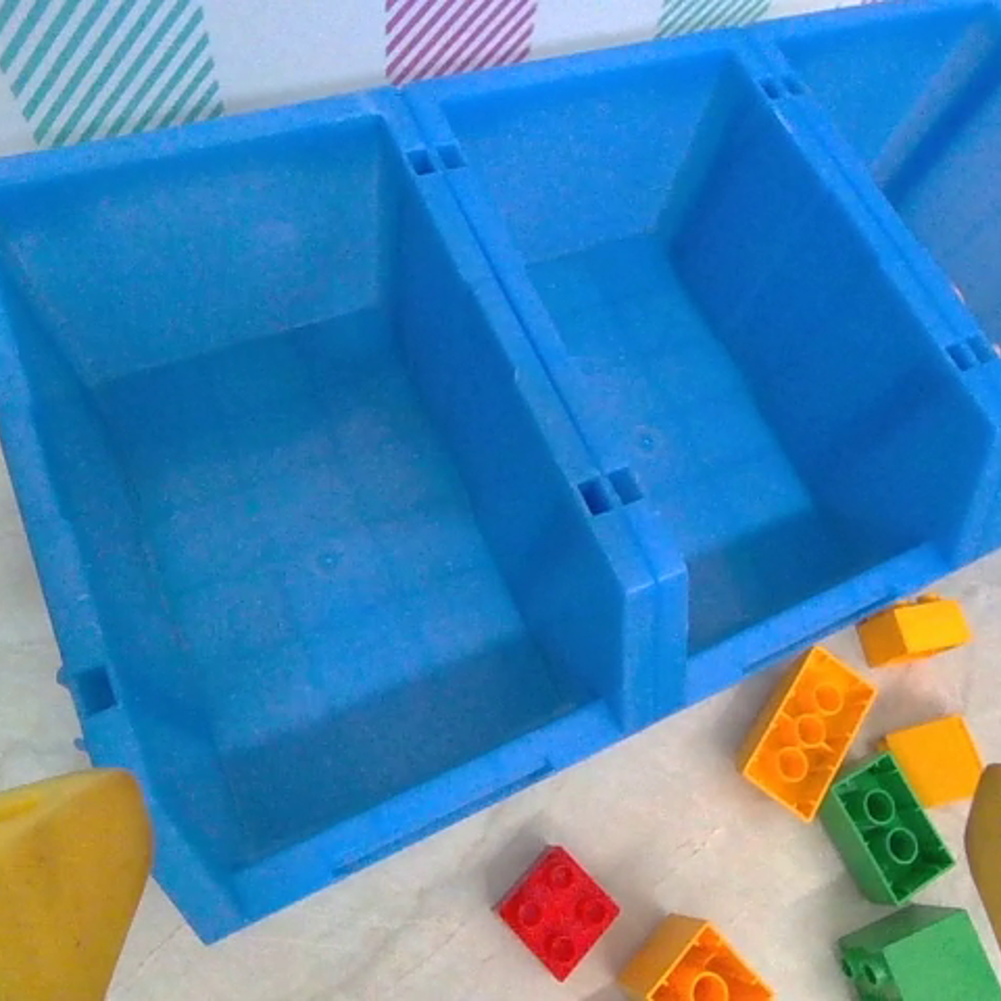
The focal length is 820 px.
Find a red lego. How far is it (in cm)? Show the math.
Position in the image: (557, 912)
Opposite edges: (523, 876), (591, 944)
Size in pixels = sqrt((591 - 523)^2 + (944 - 876)^2) = 96 px
Physical size ≈ 3.3 cm
Distance from the camera = focal length * physical size / size in pixels = 820 * 3.3 / 96 = 28.2 cm
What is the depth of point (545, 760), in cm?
26.8
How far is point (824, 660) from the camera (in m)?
0.338
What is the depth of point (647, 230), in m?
0.426
